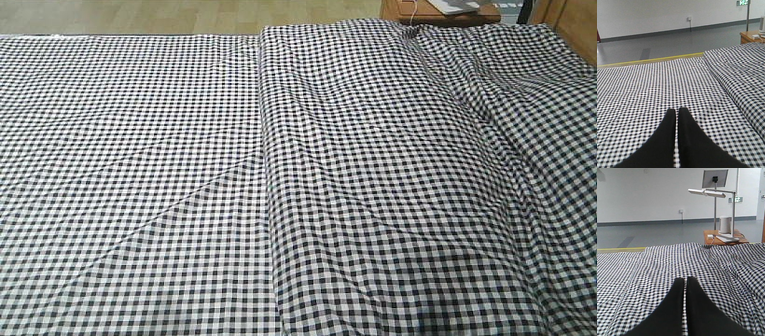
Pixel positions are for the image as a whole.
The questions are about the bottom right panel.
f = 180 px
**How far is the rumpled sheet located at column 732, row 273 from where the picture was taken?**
103.2 cm

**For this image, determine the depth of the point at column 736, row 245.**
144.7 cm

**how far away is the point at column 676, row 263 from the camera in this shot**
111.5 cm

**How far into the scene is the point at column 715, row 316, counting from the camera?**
7.3 cm

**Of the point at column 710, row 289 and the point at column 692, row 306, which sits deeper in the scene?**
the point at column 710, row 289

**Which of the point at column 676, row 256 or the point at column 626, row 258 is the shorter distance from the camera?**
the point at column 676, row 256

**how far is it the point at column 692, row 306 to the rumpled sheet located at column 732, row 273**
99.6 cm

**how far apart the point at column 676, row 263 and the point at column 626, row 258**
52.9 cm

